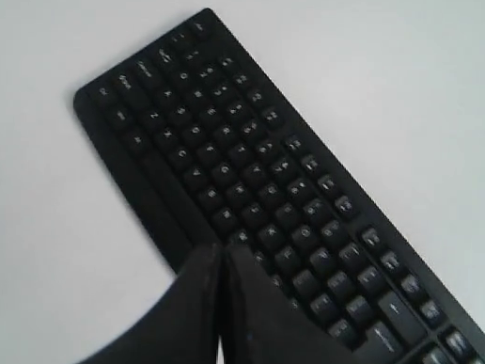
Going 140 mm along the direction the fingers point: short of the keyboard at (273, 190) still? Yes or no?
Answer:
yes
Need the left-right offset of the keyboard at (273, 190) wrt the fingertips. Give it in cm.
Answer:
4.3 cm right
